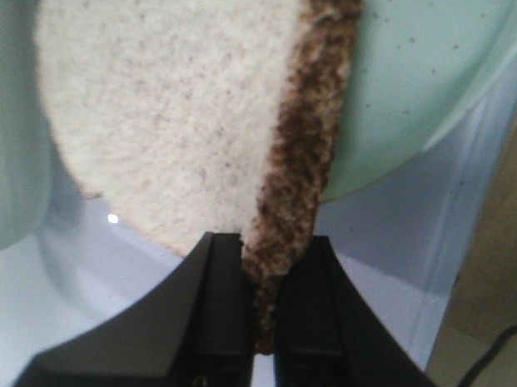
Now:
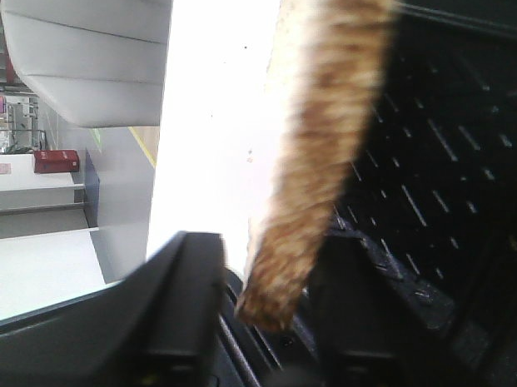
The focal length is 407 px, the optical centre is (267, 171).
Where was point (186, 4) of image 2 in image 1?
out of view
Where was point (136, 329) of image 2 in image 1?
on the gripper
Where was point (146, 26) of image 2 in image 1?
out of view
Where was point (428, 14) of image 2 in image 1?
out of view
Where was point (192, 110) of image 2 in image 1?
out of view
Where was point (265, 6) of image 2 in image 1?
out of view
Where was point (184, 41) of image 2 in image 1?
out of view
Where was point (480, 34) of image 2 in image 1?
out of view
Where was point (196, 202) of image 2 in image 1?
out of view
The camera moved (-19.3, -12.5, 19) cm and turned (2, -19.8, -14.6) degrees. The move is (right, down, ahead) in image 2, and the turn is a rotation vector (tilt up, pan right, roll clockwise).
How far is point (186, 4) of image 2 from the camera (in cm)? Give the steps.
In image 1: out of view, so can't triangulate
Depth ≈ 45.6 cm
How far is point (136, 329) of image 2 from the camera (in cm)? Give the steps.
In image 1: it moves with the camera, so can't triangulate
Depth ≈ 7.3 cm
